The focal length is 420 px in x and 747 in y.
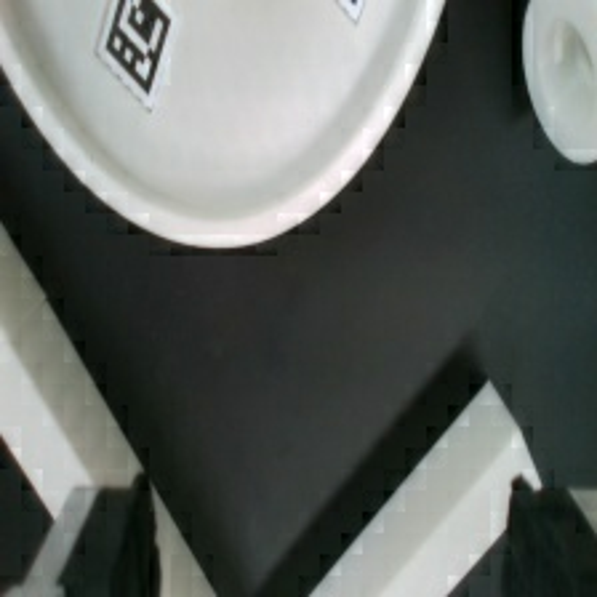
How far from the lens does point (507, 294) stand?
196mm

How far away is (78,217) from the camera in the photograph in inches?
7.20

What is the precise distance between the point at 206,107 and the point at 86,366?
0.288 feet

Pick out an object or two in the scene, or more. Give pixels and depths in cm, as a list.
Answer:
- post (566, 81): 16.5 cm

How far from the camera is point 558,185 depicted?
190mm

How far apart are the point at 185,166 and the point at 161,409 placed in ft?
0.223

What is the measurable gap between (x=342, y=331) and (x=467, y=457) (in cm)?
6.4

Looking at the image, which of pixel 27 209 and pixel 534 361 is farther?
pixel 534 361

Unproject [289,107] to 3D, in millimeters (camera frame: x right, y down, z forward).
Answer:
(-5, -42, 168)

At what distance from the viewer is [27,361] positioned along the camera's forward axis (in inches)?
6.67

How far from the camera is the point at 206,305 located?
19.1 cm

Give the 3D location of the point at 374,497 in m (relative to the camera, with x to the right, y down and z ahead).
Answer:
(0.036, 0.057, 0.209)

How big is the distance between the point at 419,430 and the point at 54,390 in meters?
0.163

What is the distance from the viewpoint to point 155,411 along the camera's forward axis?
197mm

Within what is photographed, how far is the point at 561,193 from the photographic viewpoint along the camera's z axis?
19.1 cm

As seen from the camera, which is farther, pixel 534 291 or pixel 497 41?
pixel 534 291

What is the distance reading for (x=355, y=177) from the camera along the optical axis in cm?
18.3
